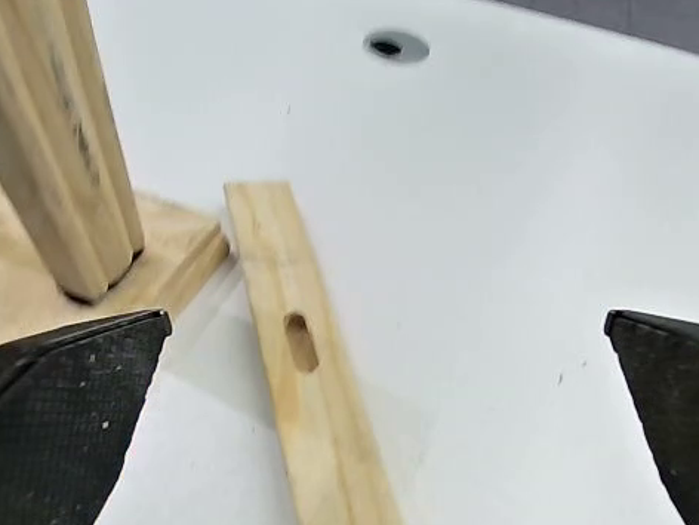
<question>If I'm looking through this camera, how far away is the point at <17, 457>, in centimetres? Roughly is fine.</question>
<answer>Around 6 centimetres</answer>
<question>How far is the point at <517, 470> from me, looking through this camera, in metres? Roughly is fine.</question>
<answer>Around 0.19 metres</answer>
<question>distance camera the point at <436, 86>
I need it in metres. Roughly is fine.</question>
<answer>Around 0.36 metres</answer>
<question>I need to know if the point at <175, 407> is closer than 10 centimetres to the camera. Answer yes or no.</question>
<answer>No</answer>
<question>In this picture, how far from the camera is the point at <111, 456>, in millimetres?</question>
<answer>Around 85 millimetres</answer>
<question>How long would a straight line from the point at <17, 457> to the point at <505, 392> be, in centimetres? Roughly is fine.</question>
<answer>Around 19 centimetres</answer>
